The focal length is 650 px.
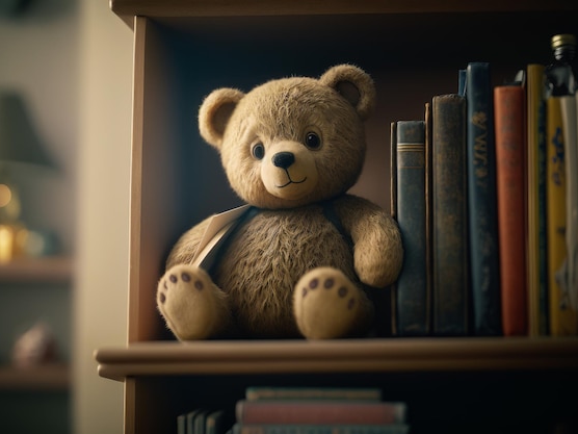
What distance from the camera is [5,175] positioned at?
1637mm

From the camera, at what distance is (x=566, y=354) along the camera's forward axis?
0.67m

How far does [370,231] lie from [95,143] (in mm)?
636

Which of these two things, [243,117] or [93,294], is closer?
[243,117]

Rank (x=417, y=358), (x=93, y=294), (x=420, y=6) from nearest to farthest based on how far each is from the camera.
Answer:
(x=417, y=358) < (x=420, y=6) < (x=93, y=294)

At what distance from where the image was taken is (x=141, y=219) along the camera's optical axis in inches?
31.1

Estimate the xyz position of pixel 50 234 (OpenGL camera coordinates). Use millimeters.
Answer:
(-596, -44, -1611)

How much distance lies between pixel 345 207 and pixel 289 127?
0.13m

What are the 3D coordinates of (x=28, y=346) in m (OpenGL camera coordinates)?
(-0.63, -0.31, -1.55)

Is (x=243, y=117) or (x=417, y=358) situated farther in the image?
(x=243, y=117)

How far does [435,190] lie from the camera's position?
0.76 metres

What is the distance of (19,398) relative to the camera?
160cm

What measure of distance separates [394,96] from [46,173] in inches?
39.6

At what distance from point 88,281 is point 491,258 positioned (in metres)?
0.73

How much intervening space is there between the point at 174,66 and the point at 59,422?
1041mm

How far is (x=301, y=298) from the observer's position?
0.70m

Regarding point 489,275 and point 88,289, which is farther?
point 88,289

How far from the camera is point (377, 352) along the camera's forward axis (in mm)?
677

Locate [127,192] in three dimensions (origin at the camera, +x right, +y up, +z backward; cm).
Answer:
(-29, 5, -118)

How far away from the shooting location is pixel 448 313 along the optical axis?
0.73 metres

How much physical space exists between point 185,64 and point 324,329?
1.64 feet

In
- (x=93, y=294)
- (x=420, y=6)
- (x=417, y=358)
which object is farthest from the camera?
(x=93, y=294)

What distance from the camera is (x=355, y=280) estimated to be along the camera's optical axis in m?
0.80
